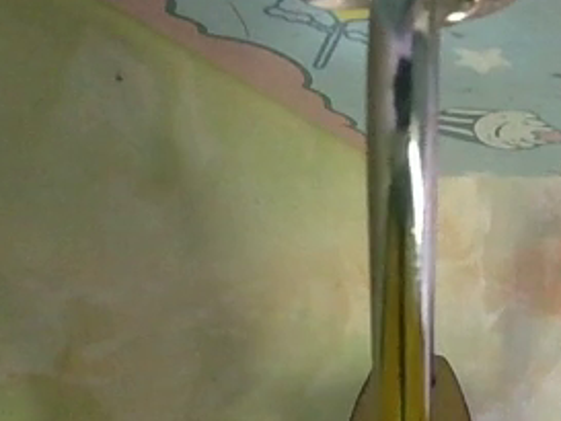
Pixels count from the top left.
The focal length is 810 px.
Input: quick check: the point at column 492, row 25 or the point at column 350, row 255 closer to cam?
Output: point at column 492, row 25
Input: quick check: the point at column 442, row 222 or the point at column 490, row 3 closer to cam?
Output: point at column 490, row 3
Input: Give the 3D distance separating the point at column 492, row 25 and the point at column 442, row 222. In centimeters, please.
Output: 8.6
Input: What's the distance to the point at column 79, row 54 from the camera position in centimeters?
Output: 8.9
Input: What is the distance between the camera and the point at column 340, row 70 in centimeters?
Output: 9.9
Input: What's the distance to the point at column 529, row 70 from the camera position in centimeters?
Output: 8.8
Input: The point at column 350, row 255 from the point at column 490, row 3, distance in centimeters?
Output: 6.8
